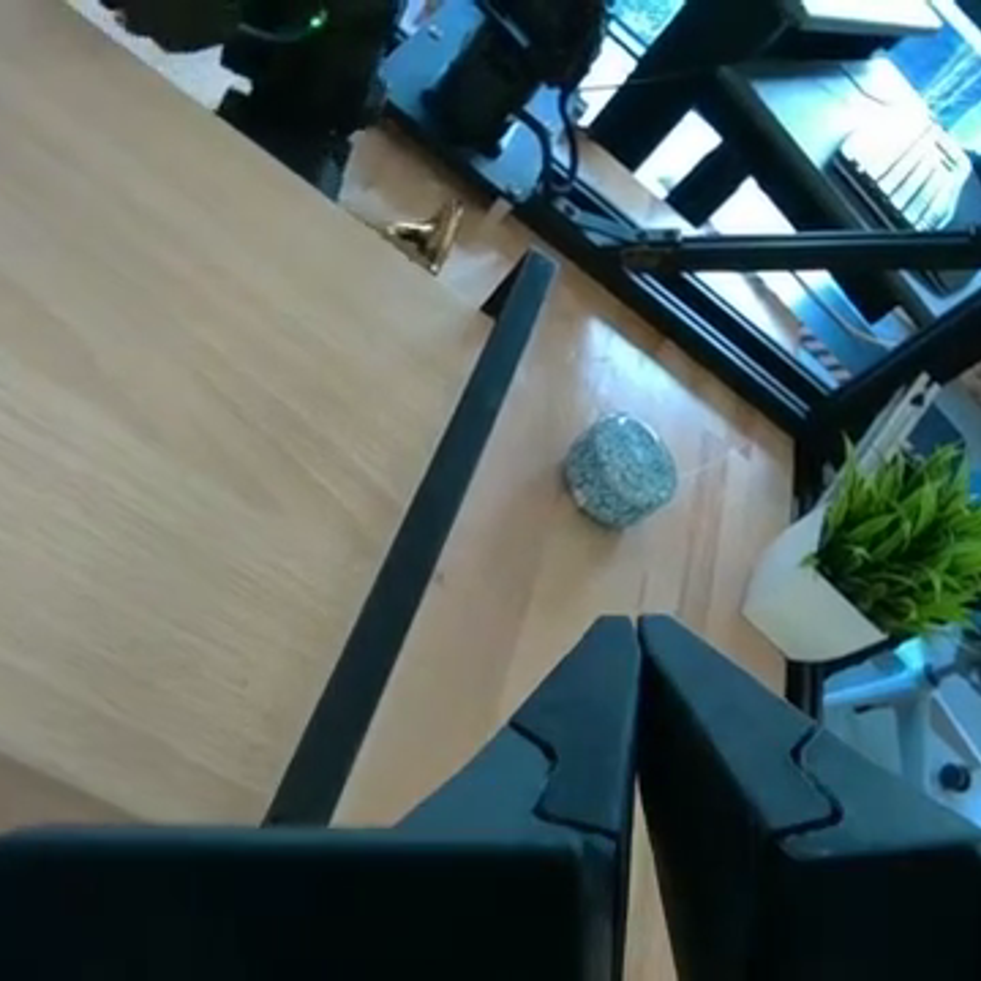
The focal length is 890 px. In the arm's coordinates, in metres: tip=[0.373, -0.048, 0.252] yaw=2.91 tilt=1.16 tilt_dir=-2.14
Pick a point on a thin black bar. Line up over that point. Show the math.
Thin black bar: at (317, 772)
Going straight down, the gripper lands at: (343, 828)
Gap right in the image ≈ -0.007 m
Gap up in the image ≈ 0.009 m
Image right, in the arm's axes = (cos(yaw), sin(yaw)) = (cos(2.91), sin(2.91)) = (-0.973, 0.230)
Image up, in the arm's axes = (-sin(yaw), cos(yaw)) = (-0.230, -0.973)
Move = gap right × image right + gap up × image up = -0.007 × (-0.973, 0.230) + 0.009 × (-0.230, -0.973) = (0.005, -0.010) m
Target = tip + move = (0.373, -0.048) + (0.005, -0.010) = (0.378, -0.058) m
Length of the move = √(0.005² + (-0.010)²) = 0.011 m
Lined up before moving (within 0.02 m)? 0.011 < 0.02, so yes
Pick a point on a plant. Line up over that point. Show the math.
Plant: at (911, 554)
Going straight down, the gripper lands at: (343, 828)
Gap right in the image ≈ 0.325 m
Gap up in the image ≈ 0.229 m
Image right, in the arm's axes = (cos(yaw), sin(yaw)) = (cos(2.91), sin(2.91)) = (-0.973, 0.230)
Image up, in the arm's axes = (-sin(yaw), cos(yaw)) = (-0.230, -0.973)
Move = gap right × image right + gap up × image up = 0.325 × (-0.973, 0.230) + 0.229 × (-0.230, -0.973) = (-0.369, -0.148) m
Target = tip + move = (0.373, -0.048) + (-0.369, -0.148) = (0.004, -0.196) m
Length of the move = √((-0.369)² + (-0.148)²) = 0.398 m
Lined up before moving (within 0.02 m)? 0.398 ≥ 0.02, so no
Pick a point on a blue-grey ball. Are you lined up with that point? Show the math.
Blue-grey ball: at (622, 475)
Going straight down, the gripper lands at: (343, 828)
Gap right in the image ≈ 0.190 m
Gap up in the image ≈ 0.271 m
Image right, in the arm's axes = (cos(yaw), sin(yaw)) = (cos(2.91), sin(2.91)) = (-0.973, 0.230)
Image up, in the arm's axes = (-sin(yaw), cos(yaw)) = (-0.230, -0.973)
Move = gap right × image right + gap up × image up = 0.190 × (-0.973, 0.230) + 0.271 × (-0.230, -0.973) = (-0.247, -0.220) m
Target = tip + move = (0.373, -0.048) + (-0.247, -0.220) = (0.126, -0.268) m
Length of the move = √((-0.247)² + (-0.220)²) = 0.331 m
Lined up (within 0.02 m)? 0.331 ≥ 0.02, so no
